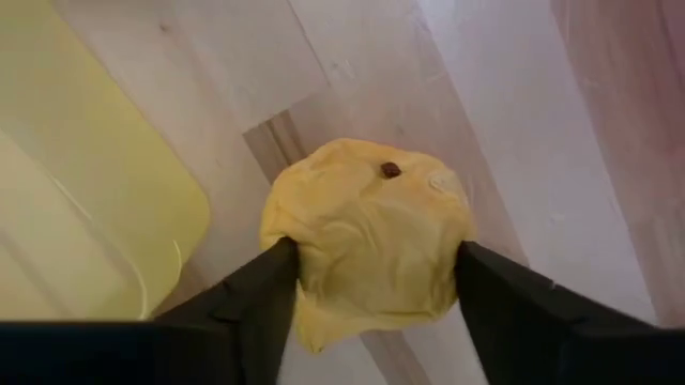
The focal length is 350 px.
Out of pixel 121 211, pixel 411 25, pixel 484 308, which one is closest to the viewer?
pixel 484 308

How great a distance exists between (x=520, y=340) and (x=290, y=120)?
10.8 centimetres

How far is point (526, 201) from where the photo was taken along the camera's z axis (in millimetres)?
146

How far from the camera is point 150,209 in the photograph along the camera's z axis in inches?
5.89

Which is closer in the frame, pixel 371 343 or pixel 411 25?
pixel 411 25

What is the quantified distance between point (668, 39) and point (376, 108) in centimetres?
10.9

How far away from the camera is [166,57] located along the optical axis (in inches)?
5.30

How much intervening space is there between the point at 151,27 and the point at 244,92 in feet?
0.14

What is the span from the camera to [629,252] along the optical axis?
15.1 cm

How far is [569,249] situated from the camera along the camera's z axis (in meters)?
0.15

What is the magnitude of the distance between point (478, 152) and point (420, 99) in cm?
3.2

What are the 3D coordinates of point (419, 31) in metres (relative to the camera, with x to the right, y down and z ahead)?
(0.028, -0.061, 0.129)

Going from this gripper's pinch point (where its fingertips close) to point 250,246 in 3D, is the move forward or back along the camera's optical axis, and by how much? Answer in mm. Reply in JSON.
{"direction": "forward", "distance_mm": 47}

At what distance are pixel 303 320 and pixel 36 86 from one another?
14.1 centimetres

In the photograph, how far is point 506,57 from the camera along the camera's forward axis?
0.429ft

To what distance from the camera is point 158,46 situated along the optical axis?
13.4 centimetres

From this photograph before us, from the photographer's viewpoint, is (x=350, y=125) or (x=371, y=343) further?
(x=371, y=343)

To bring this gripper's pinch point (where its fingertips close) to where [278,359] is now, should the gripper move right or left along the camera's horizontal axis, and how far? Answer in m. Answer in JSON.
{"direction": "left", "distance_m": 0.026}

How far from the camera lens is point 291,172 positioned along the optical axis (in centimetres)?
11.0

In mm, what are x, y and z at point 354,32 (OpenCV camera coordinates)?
(4, -61, 130)

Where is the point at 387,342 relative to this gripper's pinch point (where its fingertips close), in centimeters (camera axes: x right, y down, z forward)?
(1.1, 5.3, 5.9)

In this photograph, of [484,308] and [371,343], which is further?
[371,343]

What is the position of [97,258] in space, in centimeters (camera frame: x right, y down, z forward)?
(-11.3, 2.9, 15.9)

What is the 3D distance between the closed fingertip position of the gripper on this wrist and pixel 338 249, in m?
0.02

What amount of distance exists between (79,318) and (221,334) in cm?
16.2

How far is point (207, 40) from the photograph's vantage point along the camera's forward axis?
0.13 metres

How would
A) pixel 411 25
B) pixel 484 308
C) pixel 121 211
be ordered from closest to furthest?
1. pixel 484 308
2. pixel 411 25
3. pixel 121 211
